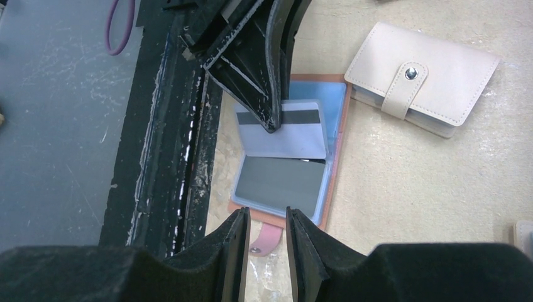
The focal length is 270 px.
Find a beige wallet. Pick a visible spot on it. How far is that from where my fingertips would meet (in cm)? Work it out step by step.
Where the fingertips would meet: at (267, 221), depth ≈ 14.6 cm
Beige wallet: at (418, 75), depth ≈ 22.4 cm
Ahead = object depth − fingertip depth = 22.4 − 14.6 = 7.8 cm
Right of the fingertips ≈ 12.5 cm
Down from the fingertips ≈ -10.1 cm
Straight-line distance = √(ahead² + right² + down²) = √(7.8² + 12.5² + (-10.1)²) = 17.9 cm
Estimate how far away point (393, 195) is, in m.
0.242
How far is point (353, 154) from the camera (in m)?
0.262
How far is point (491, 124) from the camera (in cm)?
22.7
